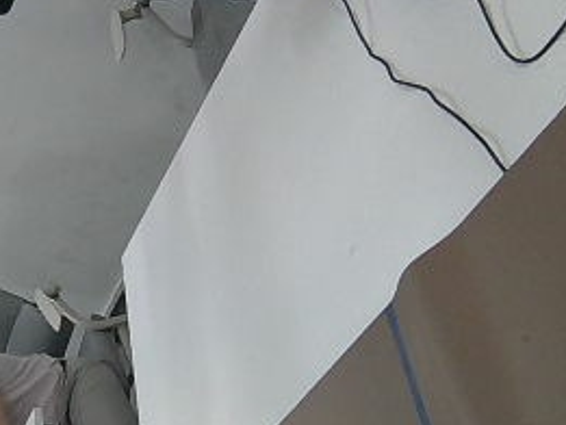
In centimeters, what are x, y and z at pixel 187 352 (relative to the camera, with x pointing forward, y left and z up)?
(146.7, 13.9, -20.6)

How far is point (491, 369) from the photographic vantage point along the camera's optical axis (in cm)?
71.9

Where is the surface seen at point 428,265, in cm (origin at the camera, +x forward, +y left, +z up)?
(79.7, -11.0, -4.2)

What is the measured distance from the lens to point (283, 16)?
4.487 feet

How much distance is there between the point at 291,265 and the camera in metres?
1.226

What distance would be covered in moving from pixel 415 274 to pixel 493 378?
4.82 inches

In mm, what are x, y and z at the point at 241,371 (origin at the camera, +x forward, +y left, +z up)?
(1298, 53, -207)

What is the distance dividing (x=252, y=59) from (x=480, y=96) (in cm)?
52.8

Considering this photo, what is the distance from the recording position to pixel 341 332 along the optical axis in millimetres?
1101

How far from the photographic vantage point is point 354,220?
1.119 meters

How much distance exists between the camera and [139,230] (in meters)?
1.742

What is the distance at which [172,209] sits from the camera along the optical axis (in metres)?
1.617

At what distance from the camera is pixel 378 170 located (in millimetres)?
1092

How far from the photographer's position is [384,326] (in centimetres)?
84.4
